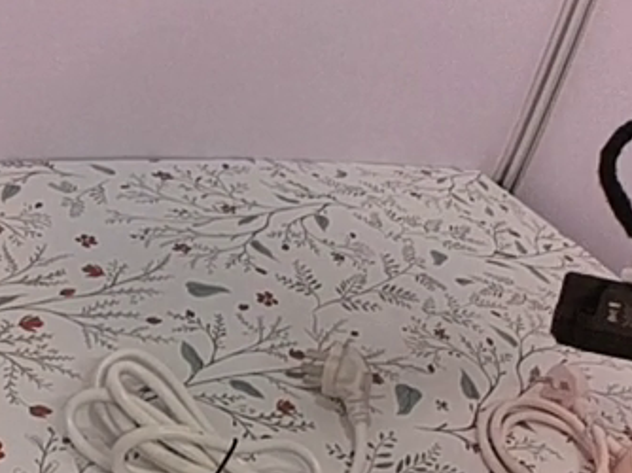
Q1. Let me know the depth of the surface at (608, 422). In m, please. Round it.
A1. 0.47 m.

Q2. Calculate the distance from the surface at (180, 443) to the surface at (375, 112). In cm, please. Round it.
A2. 54 cm.

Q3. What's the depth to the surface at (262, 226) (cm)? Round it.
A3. 57 cm.

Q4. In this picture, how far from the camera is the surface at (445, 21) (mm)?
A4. 733 mm.

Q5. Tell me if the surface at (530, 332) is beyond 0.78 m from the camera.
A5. No.

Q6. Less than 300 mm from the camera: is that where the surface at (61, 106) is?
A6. No.

